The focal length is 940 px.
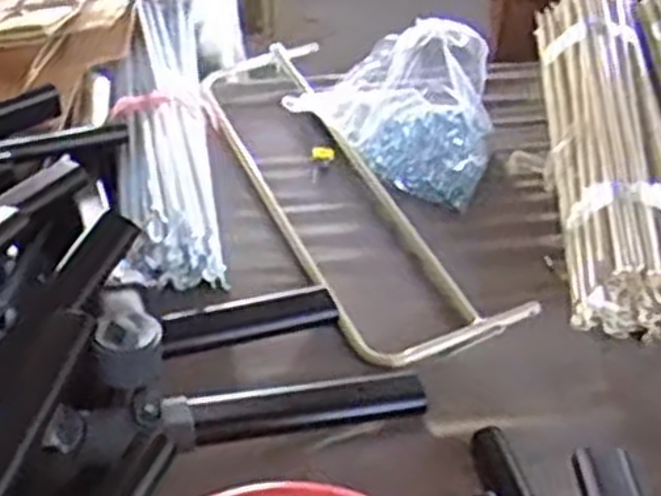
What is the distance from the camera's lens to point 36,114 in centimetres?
121.7

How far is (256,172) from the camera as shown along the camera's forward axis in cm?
125.2

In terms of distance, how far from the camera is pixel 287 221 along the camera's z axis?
1.179 meters

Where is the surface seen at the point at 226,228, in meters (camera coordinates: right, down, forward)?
(-0.129, -0.024, 1.151)

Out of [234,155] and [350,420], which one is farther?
[234,155]

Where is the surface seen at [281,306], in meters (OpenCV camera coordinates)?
(-0.054, 0.063, 1.017)

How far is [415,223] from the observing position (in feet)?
3.744

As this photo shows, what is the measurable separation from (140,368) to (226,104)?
610mm

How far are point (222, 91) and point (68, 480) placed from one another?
2.434 ft

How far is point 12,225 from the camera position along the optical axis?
3.079ft

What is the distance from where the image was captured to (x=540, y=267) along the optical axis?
1114 millimetres

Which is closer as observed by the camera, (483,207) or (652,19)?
(483,207)

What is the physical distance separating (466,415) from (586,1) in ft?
2.393

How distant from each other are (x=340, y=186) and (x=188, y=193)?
0.690 feet

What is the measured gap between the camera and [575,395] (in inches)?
37.23

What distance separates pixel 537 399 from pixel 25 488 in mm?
493

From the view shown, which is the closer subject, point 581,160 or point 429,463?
point 429,463

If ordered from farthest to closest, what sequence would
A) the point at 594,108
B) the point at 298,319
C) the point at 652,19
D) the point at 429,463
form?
the point at 652,19 → the point at 594,108 → the point at 298,319 → the point at 429,463

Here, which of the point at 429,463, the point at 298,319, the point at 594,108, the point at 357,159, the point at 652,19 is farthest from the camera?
the point at 652,19

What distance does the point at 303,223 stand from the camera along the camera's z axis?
117.7cm

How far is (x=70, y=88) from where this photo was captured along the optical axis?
1.384 metres

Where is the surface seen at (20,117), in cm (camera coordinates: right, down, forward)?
(-40.8, -17.2, 121.7)

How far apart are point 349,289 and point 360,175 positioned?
0.719 feet
